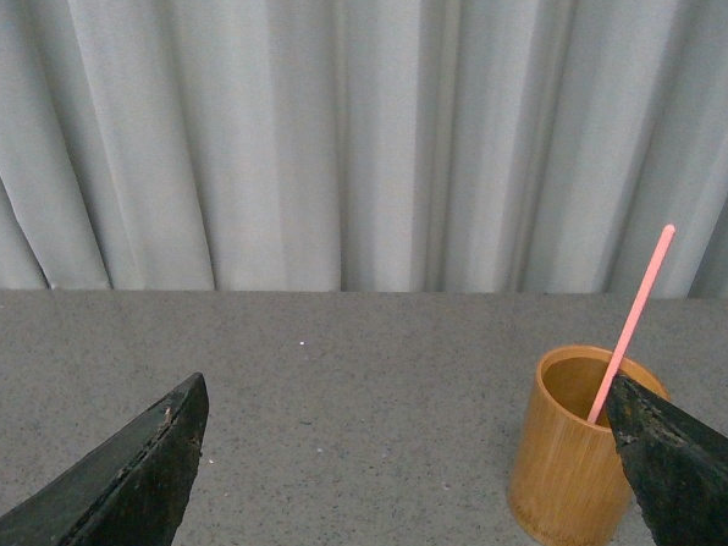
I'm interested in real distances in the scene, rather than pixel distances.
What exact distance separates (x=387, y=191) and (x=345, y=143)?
0.077 m

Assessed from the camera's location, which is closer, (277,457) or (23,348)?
(277,457)

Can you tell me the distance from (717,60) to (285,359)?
1.867 feet

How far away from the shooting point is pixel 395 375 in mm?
511

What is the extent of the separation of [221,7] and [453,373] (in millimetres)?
444

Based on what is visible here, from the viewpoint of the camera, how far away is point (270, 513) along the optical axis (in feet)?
1.225

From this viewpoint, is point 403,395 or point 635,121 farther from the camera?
point 635,121

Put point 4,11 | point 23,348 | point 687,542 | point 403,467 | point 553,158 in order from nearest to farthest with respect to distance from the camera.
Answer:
1. point 687,542
2. point 403,467
3. point 4,11
4. point 23,348
5. point 553,158

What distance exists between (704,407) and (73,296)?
741 mm

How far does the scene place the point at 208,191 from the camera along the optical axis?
23.87 inches

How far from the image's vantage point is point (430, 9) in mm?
494

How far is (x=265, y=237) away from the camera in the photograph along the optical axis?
2.016ft

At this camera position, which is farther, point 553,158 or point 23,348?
point 553,158

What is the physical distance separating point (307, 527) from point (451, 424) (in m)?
0.162

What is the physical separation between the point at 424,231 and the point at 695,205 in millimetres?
330

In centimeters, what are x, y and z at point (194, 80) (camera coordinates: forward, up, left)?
(54.1, 21.6, 19.0)

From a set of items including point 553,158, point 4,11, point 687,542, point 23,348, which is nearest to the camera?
point 687,542

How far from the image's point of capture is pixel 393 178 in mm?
585

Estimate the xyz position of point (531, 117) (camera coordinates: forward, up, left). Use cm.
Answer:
(55.3, 17.6, -19.1)

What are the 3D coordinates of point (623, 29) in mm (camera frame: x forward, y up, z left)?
(512, 256, -274)

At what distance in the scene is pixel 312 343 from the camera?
21.79 inches

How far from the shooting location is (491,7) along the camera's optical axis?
0.511m

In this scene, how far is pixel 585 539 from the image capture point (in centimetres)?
34.0
